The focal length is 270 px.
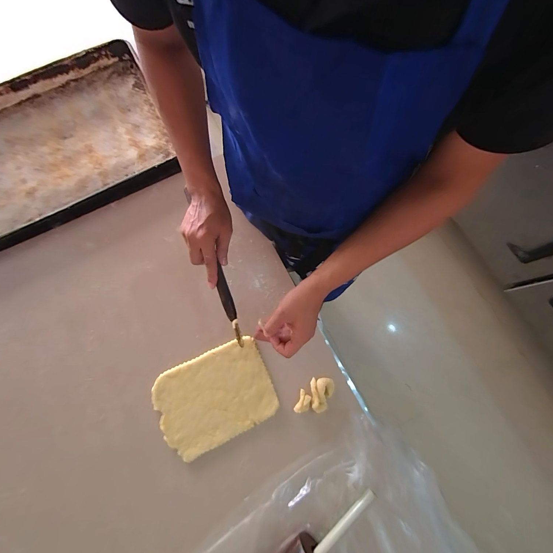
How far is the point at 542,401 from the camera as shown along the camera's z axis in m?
1.270

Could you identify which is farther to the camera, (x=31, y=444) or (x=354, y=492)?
(x=31, y=444)

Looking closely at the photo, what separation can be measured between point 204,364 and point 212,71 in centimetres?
48.5

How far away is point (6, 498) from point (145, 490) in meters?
0.271

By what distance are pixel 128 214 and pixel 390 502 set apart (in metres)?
0.769

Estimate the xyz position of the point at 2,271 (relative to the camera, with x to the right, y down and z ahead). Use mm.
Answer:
(-604, -11, 604)

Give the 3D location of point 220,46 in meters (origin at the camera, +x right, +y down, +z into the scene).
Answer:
(-0.049, -0.201, 0.236)

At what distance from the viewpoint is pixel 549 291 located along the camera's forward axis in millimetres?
1050

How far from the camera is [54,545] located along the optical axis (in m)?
0.509

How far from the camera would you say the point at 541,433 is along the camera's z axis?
1274 millimetres

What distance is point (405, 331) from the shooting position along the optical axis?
141.1 centimetres

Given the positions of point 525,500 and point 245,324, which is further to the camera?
point 525,500

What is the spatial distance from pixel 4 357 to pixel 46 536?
0.350 m

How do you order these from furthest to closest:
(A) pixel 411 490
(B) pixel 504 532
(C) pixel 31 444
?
(B) pixel 504 532 → (C) pixel 31 444 → (A) pixel 411 490

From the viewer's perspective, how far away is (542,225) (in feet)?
3.269

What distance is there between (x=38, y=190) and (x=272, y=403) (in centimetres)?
74.8

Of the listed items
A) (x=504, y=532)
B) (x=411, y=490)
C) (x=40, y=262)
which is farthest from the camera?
(x=504, y=532)

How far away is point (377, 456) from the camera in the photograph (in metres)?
0.490

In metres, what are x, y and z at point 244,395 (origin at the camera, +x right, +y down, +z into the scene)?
(-0.063, 0.237, 0.542)

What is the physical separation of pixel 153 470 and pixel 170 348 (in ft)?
0.721

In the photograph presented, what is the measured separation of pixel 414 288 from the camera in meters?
1.458

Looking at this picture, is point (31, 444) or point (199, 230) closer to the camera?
point (199, 230)

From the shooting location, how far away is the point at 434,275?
4.701ft
